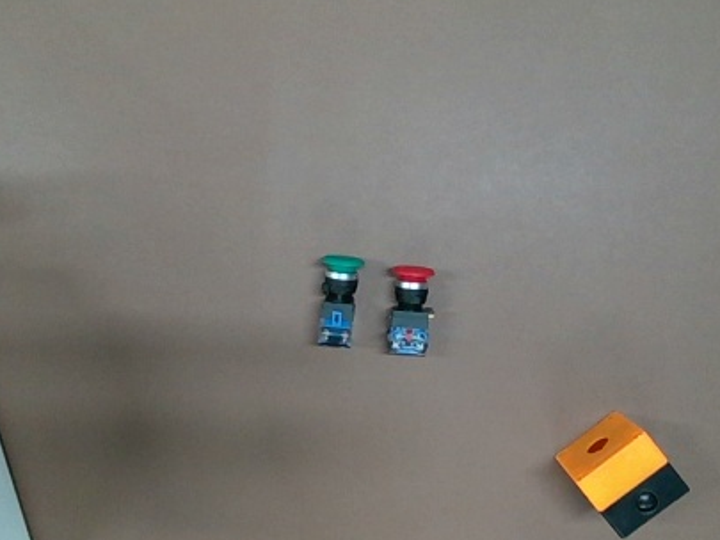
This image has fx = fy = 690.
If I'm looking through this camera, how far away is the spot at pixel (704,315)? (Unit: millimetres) 627
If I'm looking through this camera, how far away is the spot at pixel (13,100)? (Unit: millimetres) 633
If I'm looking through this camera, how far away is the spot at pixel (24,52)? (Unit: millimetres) 630
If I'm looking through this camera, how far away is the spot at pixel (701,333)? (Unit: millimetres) 628
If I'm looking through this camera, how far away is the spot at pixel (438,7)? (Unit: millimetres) 618
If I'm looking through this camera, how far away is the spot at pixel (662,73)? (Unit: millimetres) 617
